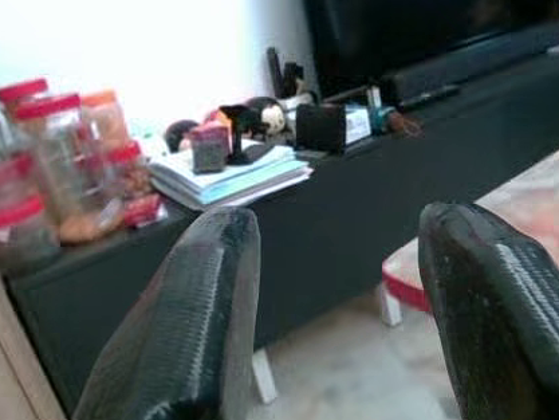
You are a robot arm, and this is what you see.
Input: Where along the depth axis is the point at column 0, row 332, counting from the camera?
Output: 0.742 meters
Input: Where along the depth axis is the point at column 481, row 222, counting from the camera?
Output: 0.082 meters
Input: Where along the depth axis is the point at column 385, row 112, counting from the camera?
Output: 1.166 meters
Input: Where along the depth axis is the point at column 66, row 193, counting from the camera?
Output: 0.979 meters
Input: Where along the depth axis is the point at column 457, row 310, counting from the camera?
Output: 0.082 meters
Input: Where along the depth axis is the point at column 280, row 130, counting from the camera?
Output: 1.332 meters
